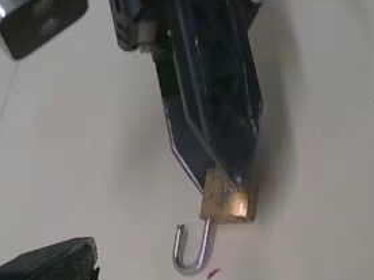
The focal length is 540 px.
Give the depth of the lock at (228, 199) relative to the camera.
about 21.4 cm
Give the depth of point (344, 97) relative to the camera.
about 22.7 cm
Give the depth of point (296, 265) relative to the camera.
about 19.3 cm
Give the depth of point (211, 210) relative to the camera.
about 21.7 cm
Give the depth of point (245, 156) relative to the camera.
about 19.9 cm
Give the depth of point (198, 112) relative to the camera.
about 20.0 cm
